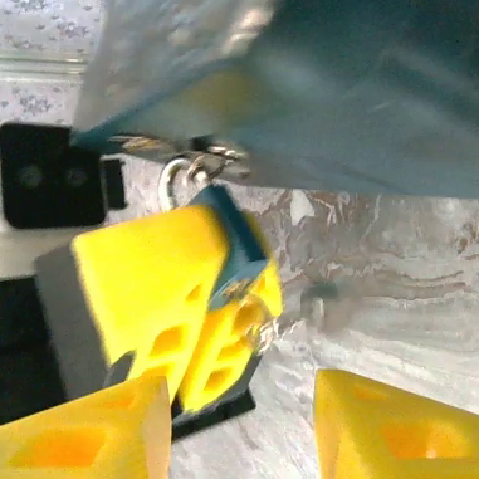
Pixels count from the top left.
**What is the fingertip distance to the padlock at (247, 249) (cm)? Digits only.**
3.6

